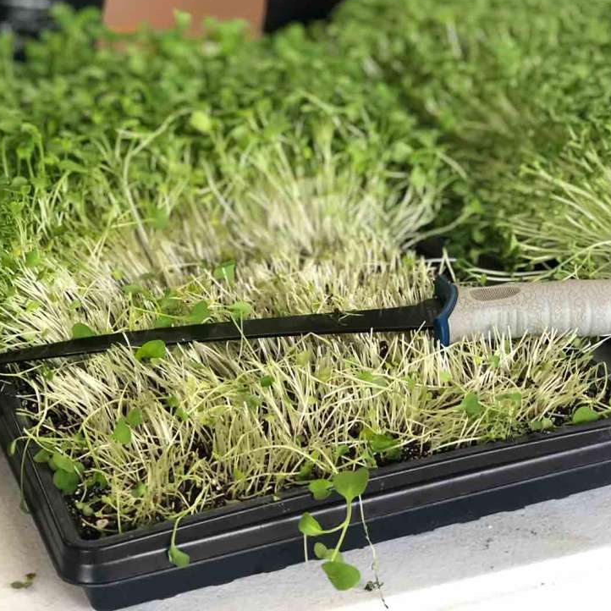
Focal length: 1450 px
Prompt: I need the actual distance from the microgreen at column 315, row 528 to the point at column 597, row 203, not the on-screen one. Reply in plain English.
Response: 318 mm

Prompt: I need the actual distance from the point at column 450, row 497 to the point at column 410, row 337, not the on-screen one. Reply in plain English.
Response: 118 mm

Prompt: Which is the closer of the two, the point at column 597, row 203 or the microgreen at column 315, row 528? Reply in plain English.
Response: Looks like the microgreen at column 315, row 528.

